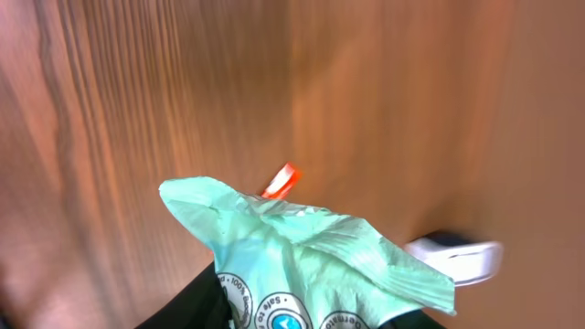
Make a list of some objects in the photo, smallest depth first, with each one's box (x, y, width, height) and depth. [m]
1. red and white object: [261, 163, 41, 36]; 0.401 m
2. white and black object: [405, 231, 98, 55]; 0.526 m

